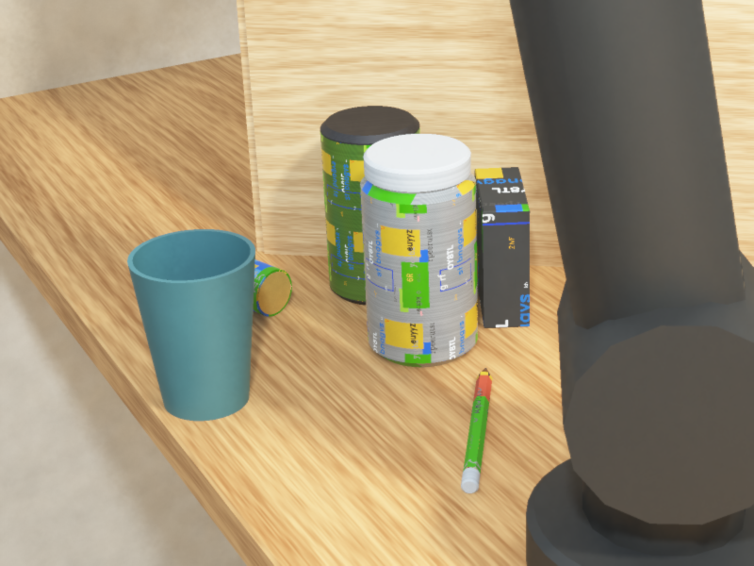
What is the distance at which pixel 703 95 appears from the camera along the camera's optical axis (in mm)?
626

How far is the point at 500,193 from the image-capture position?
3.217 ft

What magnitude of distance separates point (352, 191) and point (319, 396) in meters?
0.147

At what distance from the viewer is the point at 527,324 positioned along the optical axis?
99.0 cm

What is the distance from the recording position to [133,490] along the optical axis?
66.90 inches

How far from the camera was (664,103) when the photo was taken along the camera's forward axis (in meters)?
0.614

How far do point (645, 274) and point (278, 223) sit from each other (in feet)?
1.619

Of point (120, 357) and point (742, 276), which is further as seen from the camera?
point (120, 357)

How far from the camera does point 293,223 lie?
1.097m

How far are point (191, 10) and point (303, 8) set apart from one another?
520 mm

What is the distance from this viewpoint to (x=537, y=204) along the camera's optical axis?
1.054 meters

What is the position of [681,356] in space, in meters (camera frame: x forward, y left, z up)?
(0.641, -0.128, -0.031)

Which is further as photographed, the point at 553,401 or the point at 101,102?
the point at 101,102

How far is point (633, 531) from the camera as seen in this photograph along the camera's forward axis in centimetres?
70.6

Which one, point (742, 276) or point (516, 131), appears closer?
point (742, 276)

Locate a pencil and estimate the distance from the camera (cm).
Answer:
[477,433], 85.9 cm

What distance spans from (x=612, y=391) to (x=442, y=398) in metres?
0.270

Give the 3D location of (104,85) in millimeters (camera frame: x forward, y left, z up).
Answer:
(1484, 266, 193)

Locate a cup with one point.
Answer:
[198, 318]
